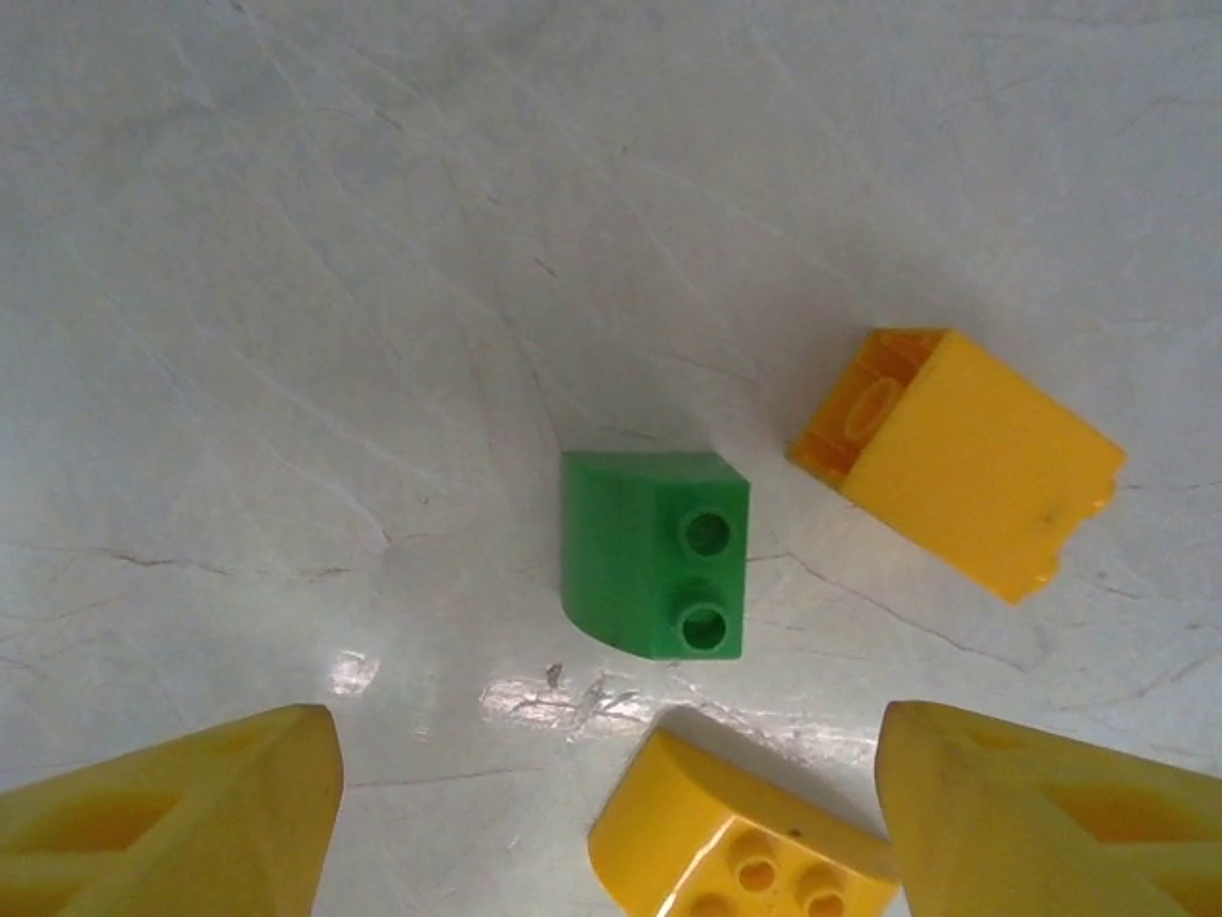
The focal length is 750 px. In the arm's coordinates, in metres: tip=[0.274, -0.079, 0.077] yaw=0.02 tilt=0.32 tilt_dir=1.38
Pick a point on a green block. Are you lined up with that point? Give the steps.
Green block: at (655, 520)
Where the gripper would land: (588, 622)
Offset right in the image ≈ 0.011 m
Offset up in the image ≈ 0.021 m
Image right, in the arm's axes = (cos(yaw), sin(yaw)) = (cos(0.02), sin(0.02)) = (1.000, 0.020)
Image up, in the arm's axes = (-sin(yaw), cos(yaw)) = (-0.020, 1.000)
Move = offset right * image right + offset up * image up = 0.011 * (1.000, 0.020) + 0.021 * (-0.020, 1.000) = (0.011, 0.021) m
New position = tip + move = (0.274, -0.079) + (0.011, 0.021) = (0.285, -0.058) m
Length of the move = sqrt(0.011^2 + 0.021^2) = 0.024 m
Lined up (within 0.02 m)? 0.024 >= 0.02, so no
